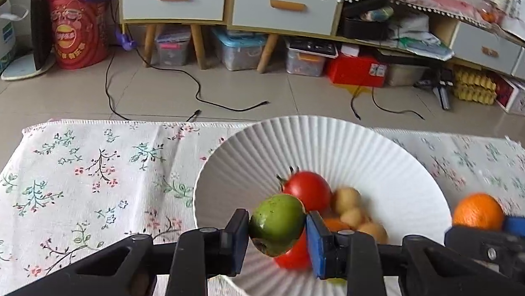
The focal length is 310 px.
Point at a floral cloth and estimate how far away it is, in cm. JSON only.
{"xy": [79, 186], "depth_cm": 25.7}
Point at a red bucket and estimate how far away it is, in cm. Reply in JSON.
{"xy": [79, 22], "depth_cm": 95.8}
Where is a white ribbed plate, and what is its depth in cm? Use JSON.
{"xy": [403, 198], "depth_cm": 26.8}
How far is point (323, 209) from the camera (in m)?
0.25
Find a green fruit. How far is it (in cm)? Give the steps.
Position in the image: (277, 220)
Opposite edges: (258, 248), (296, 198)
Size in pixels = sqrt((296 - 258)^2 + (248 - 198)^2) = 63 px
True size: about 3.1 cm
Distance = focal length * true size / size in pixels = 310 * 3.1 / 63 = 15.3 cm
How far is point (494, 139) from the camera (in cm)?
44.1
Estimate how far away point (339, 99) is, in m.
1.14
